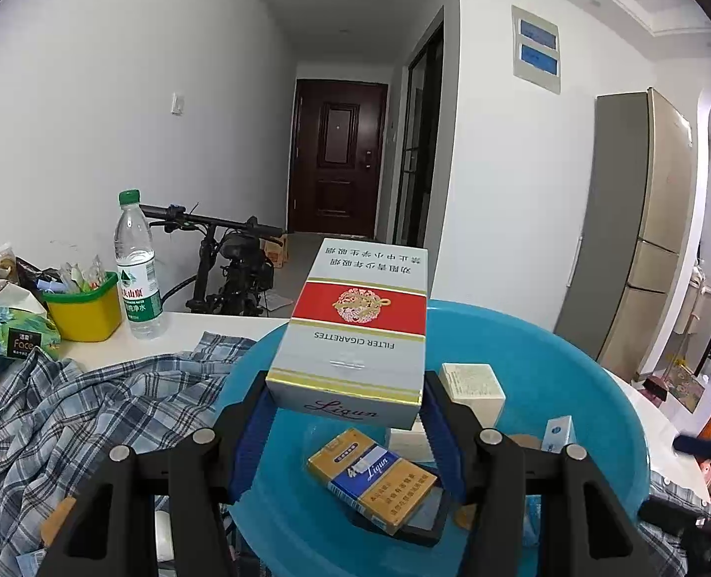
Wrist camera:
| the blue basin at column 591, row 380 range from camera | 0.2 metres |
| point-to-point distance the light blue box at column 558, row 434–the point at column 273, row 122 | 3.2 metres |
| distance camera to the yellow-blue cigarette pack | 0.2 metres |
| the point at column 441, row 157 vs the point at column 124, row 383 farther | the point at column 441, row 157 |
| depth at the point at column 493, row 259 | 1.5 metres |
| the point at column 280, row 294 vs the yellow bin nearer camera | the yellow bin |
